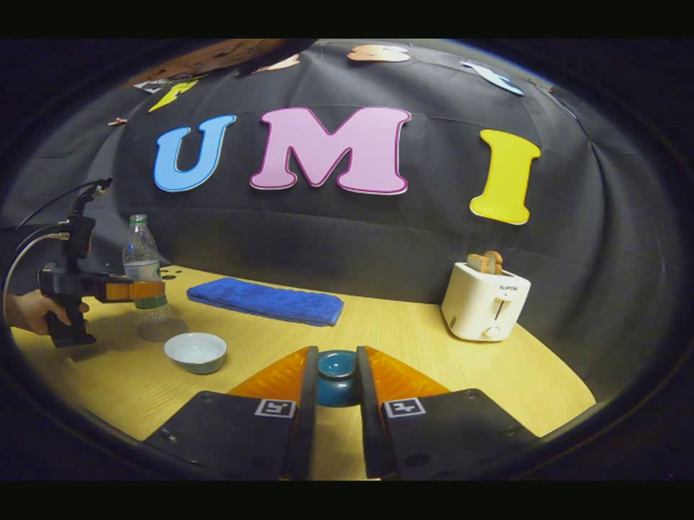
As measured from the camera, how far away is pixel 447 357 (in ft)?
0.974

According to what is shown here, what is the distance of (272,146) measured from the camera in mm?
438

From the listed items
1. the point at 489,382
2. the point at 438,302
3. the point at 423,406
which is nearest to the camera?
the point at 423,406

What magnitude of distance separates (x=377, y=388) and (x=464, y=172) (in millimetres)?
536

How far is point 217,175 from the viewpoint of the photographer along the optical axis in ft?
1.560

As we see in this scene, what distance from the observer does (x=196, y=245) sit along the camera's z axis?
563 millimetres

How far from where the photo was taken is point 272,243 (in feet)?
1.759

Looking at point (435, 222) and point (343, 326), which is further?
point (435, 222)

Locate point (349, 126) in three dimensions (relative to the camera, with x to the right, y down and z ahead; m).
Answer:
(0.012, -0.356, 0.411)

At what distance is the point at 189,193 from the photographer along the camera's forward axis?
0.497 m

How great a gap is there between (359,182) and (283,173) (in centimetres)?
17.9

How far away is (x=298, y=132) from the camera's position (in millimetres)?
423

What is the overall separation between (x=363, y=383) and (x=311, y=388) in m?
0.025

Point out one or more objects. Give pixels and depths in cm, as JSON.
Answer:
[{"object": "small blue lid", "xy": [336, 379], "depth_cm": 10.8}]

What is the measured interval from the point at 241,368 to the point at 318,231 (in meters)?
0.381

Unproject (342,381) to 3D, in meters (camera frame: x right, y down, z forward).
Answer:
(-0.002, 0.079, 0.107)

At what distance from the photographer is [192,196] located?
50.1 cm

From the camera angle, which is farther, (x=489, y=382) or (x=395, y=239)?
(x=395, y=239)
